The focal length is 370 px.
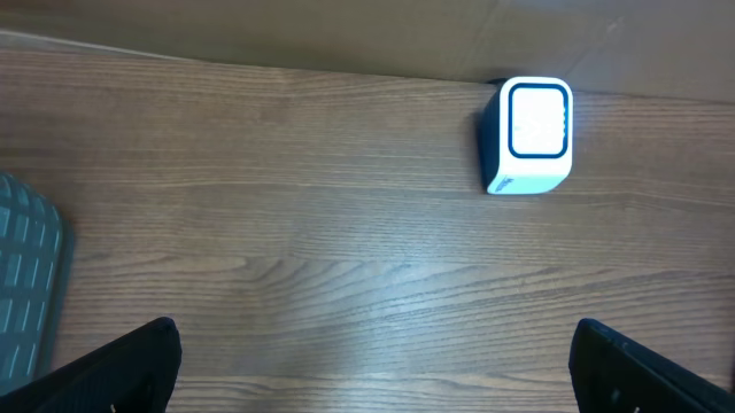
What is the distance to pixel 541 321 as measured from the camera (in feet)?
1.424

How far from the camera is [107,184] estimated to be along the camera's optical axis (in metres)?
0.426

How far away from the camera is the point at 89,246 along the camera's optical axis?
0.405 meters

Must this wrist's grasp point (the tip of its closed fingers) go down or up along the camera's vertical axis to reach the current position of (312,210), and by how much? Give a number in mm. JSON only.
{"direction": "up", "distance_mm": 31}

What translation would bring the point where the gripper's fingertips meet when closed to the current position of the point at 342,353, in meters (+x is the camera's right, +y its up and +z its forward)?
(-0.029, -0.124, 0.306)

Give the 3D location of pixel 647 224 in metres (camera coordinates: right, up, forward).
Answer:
(0.364, -0.021, 0.486)

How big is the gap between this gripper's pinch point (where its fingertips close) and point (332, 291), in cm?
33.1

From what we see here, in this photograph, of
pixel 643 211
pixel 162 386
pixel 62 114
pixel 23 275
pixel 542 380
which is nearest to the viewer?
pixel 162 386

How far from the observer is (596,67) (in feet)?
1.598

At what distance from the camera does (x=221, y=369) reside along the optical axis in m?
0.384

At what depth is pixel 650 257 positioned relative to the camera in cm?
47.3

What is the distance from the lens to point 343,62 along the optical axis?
1.616 ft

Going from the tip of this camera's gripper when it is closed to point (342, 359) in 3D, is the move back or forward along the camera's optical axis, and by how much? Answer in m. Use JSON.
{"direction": "forward", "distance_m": 0.304}

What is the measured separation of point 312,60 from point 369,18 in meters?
0.098

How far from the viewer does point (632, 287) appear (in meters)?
0.459

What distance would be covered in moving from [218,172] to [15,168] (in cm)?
22.4

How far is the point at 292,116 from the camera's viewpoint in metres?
0.475

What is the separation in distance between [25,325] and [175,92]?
0.293m

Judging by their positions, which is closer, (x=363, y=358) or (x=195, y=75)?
(x=363, y=358)

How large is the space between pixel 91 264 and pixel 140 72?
244mm

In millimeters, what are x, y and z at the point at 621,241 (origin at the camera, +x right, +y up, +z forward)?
(323, -43, 475)

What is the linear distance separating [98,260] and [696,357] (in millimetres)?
698

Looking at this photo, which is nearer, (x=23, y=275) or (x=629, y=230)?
(x=23, y=275)

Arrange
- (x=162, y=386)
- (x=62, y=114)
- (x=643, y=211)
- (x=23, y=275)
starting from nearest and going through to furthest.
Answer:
(x=162, y=386) → (x=23, y=275) → (x=62, y=114) → (x=643, y=211)

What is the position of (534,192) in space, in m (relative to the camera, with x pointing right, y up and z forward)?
(0.207, 0.020, 0.470)

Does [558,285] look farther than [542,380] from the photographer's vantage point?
Yes

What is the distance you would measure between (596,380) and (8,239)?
41.0 cm
